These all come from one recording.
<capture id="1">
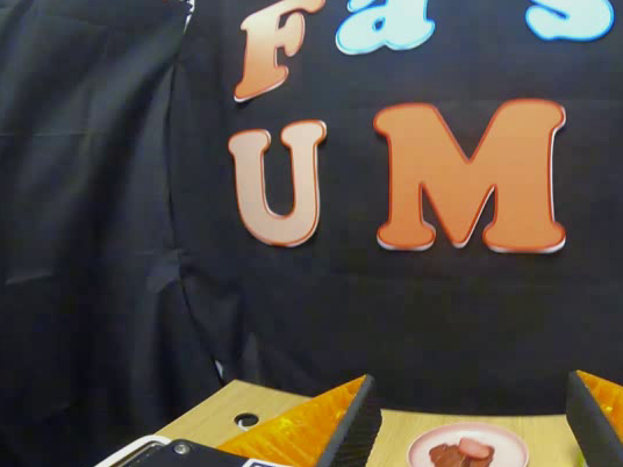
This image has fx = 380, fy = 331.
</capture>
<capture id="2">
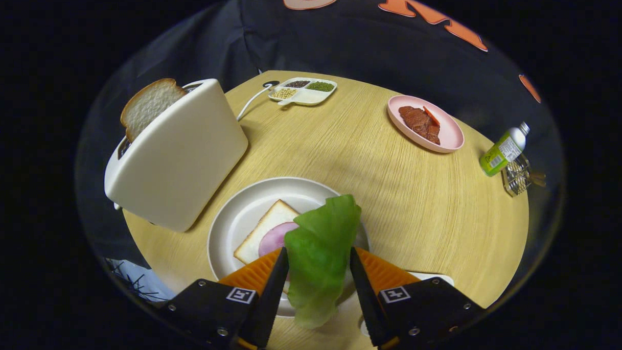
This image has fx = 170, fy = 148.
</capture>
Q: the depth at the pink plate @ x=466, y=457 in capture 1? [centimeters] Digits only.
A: 46.1
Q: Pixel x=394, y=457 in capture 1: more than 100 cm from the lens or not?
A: no
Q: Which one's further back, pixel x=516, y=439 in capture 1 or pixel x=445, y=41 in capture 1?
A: pixel x=445, y=41 in capture 1
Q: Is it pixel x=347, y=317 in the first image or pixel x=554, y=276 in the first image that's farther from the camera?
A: pixel x=347, y=317 in the first image
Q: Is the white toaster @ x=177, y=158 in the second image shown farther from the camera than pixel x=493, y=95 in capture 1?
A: no
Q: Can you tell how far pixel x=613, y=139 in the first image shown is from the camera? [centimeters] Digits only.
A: 47.0
